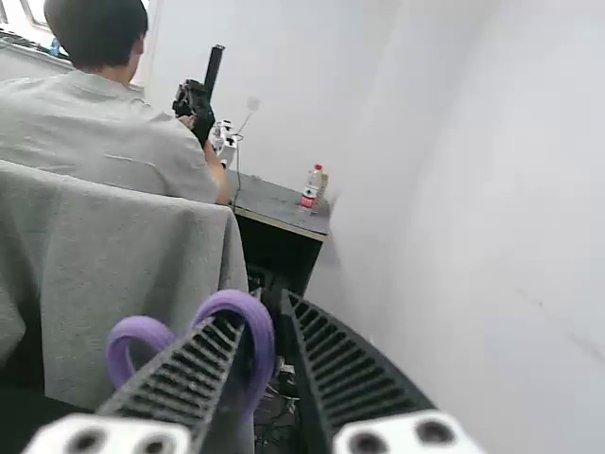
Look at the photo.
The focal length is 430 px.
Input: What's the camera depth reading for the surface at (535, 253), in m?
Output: approx. 0.87 m
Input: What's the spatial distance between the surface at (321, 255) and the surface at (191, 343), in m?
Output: approx. 1.97 m
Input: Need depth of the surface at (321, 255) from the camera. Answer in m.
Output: approx. 2.06 m
